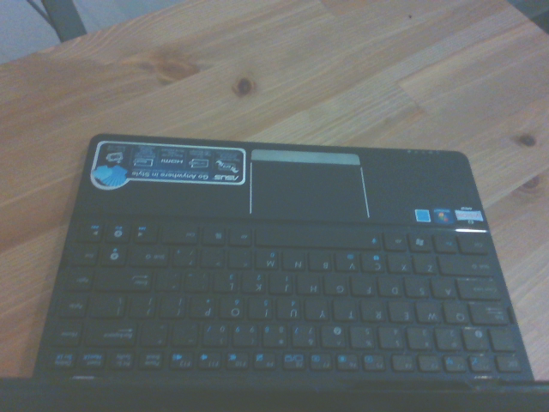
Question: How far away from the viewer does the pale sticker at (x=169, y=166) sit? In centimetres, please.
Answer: I'd estimate 36.9cm.

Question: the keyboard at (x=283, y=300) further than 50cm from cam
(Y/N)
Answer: N.

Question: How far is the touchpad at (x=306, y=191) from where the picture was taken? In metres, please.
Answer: It's about 0.369m away.

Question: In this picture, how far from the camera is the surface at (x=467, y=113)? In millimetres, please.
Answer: Maybe 456mm.

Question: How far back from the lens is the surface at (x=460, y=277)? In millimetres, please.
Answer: That's 346mm.

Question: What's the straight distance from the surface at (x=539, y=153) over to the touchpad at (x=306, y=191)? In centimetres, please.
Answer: roughly 21.5cm

